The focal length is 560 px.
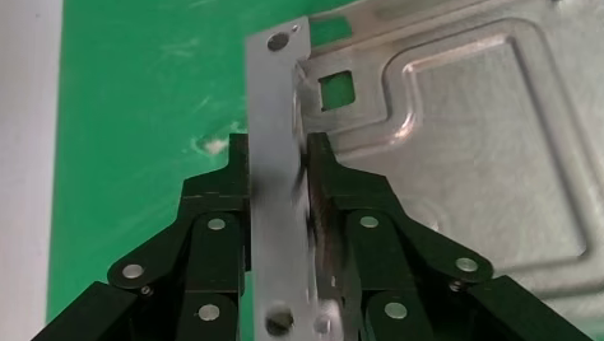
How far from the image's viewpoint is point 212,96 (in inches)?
8.66

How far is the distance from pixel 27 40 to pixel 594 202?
0.432 m

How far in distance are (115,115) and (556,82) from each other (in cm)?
16.9

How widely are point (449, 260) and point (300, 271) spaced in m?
0.042

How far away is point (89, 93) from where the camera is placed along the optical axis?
243 mm

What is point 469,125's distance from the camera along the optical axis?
7.20 inches

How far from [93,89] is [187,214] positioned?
0.467ft

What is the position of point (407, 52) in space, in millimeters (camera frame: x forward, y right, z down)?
(195, 36, -41)

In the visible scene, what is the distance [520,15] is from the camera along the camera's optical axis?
0.185 m

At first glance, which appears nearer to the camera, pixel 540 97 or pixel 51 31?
pixel 540 97

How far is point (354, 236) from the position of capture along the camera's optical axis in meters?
0.117

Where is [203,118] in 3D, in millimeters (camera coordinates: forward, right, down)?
(219, -40, -21)

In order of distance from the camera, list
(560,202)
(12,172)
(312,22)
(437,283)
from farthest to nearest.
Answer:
(12,172)
(312,22)
(560,202)
(437,283)

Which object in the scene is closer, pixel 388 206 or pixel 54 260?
pixel 388 206

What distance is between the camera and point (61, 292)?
22.4 centimetres

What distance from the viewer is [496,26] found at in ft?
0.614

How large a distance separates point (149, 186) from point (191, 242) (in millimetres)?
111

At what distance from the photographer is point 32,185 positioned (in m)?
0.414

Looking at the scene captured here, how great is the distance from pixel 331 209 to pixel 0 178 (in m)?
0.388

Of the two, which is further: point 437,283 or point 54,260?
point 54,260

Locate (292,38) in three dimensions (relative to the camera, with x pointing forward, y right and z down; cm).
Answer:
(18.2, -0.3, -4.4)

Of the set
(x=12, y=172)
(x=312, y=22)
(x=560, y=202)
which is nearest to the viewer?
(x=560, y=202)

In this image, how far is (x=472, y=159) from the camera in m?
0.181
